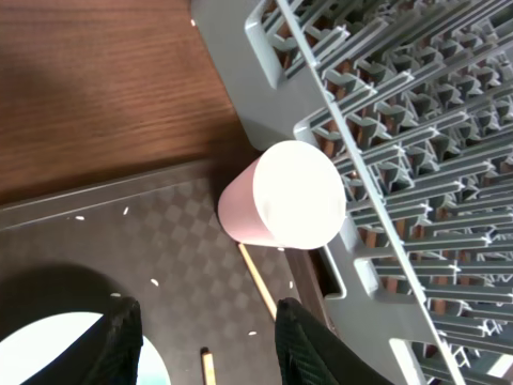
[INFO] gap fingertips the pink cup at (x=283, y=201) (cm): 15.2
